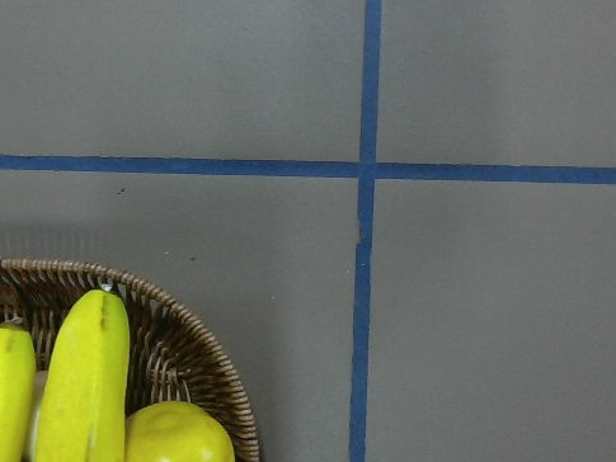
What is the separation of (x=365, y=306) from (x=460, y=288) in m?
0.060

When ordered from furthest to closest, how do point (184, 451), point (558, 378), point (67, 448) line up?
point (558, 378), point (184, 451), point (67, 448)

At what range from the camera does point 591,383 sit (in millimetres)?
365

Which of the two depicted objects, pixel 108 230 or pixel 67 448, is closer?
pixel 67 448

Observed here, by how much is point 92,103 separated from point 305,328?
0.665 feet

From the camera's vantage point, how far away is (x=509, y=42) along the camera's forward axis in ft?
1.210

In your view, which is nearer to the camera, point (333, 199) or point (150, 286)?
point (150, 286)

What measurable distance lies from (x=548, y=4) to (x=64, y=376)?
0.352m

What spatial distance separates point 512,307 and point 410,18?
190 mm

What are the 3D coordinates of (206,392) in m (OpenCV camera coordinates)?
(-0.063, 0.100, 0.358)

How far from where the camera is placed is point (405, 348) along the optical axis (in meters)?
0.370

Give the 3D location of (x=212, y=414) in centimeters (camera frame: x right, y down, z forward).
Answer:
(-5.9, 11.3, 35.7)

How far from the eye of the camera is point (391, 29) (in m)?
0.372

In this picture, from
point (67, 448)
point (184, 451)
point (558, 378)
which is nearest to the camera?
point (67, 448)

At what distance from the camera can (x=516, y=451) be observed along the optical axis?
0.367 meters

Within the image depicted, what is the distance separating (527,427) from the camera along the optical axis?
1.203 ft

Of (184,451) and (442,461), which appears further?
(442,461)

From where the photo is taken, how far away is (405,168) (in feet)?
1.217

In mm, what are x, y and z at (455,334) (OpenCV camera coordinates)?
(91, 64, 369)

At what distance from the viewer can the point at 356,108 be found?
373mm

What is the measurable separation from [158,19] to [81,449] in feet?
0.869

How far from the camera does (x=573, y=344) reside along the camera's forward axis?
1.201ft

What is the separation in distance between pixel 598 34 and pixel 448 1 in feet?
0.301
